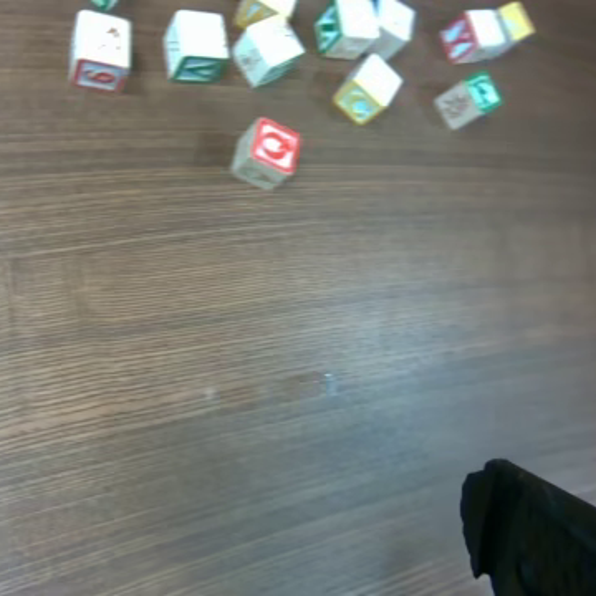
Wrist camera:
In gripper coordinates, the vertical delta from the gripper's pointing axis to the bee-marked cube at (270,143) is 1.3 centimeters up.
To be in line with the bee-marked cube at (270,143), the fingertips should slide 2.9 centimeters right.
The approach-axis offset between the TCP and the bee-marked cube at (270,143) is 26.8 centimeters.
